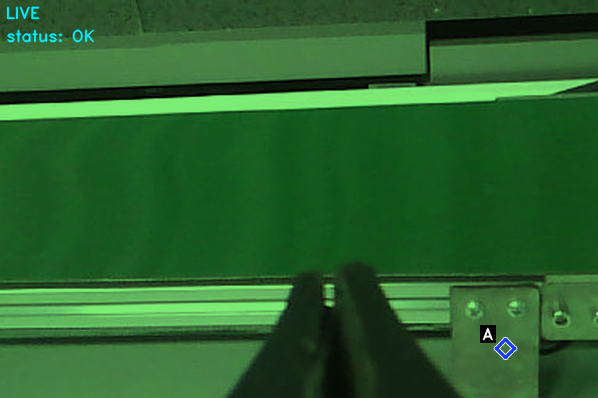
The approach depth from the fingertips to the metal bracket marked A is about 128 mm.
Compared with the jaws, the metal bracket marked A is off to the right.
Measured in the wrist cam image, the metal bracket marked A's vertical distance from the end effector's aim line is 102 mm down.
